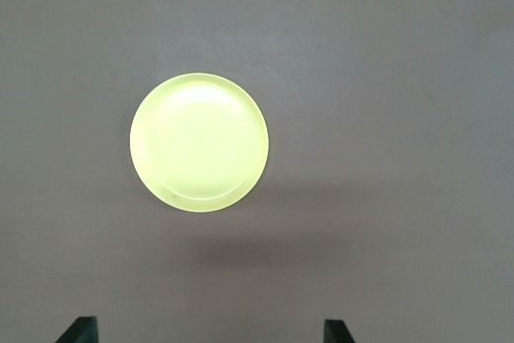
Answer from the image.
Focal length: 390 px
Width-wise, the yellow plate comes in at 0.188 metres.
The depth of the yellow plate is 0.532 metres.
